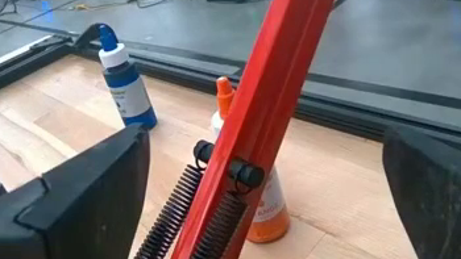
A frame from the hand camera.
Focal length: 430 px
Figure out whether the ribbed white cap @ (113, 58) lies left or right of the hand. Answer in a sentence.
Relative to the end effector, the ribbed white cap @ (113, 58) falls on the left.

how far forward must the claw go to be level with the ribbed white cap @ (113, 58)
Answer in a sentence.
In the pointing direction, the distance still to close between the jaws and the ribbed white cap @ (113, 58) is 30.7 centimetres.

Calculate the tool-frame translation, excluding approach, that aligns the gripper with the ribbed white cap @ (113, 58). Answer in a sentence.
The alignment correction needed for the ribbed white cap @ (113, 58) in gripper coordinates is 12.7 centimetres left and 7.3 centimetres down.

